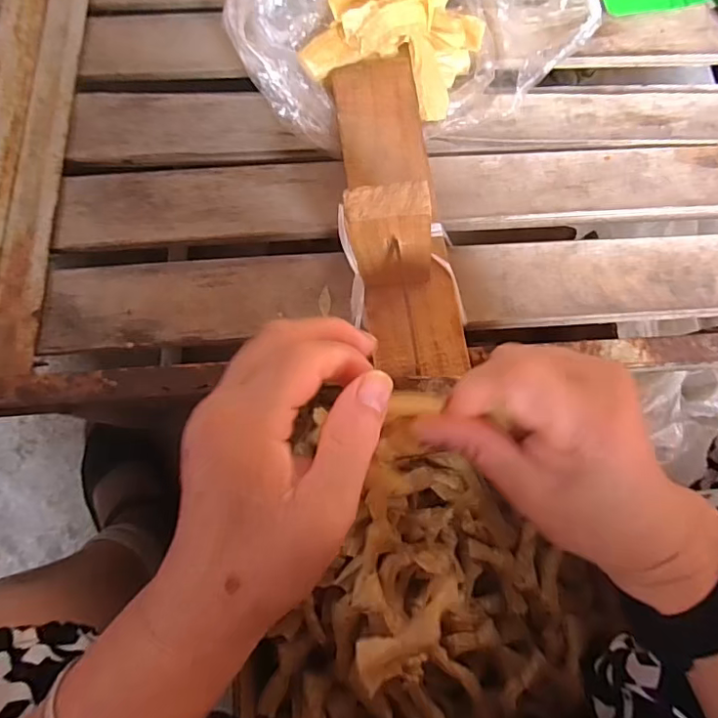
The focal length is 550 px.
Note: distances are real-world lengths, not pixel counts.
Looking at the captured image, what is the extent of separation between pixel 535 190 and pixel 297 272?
18.3 cm

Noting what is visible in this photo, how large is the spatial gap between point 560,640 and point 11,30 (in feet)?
2.199

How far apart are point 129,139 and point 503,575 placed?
45.9cm

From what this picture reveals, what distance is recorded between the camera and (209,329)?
1.242ft

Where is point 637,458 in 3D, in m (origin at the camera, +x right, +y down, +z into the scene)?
(0.111, 0.038, 0.217)

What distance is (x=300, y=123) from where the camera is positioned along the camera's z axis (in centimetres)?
37.2

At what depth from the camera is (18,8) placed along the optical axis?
1.432 ft

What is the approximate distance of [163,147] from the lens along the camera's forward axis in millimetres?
407

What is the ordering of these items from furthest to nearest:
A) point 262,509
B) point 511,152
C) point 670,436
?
point 670,436
point 511,152
point 262,509

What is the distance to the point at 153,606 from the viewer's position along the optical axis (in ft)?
0.733

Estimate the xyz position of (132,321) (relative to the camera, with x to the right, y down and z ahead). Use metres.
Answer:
(-0.150, -0.029, 0.383)

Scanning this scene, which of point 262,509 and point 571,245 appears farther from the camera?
point 571,245

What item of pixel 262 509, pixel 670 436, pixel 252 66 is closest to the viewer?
pixel 262 509

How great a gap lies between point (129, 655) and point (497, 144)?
0.370m

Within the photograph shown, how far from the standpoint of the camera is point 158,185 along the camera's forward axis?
1.327 feet

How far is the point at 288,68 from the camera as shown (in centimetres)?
36.2

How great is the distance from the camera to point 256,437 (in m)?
0.210

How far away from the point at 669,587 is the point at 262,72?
14.43 inches

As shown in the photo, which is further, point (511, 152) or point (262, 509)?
point (511, 152)

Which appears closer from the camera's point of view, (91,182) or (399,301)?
(399,301)

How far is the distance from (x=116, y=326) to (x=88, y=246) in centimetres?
6.5

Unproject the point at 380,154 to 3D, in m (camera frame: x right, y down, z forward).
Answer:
(0.016, -0.146, 0.368)

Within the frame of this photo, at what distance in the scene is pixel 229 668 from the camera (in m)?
0.228
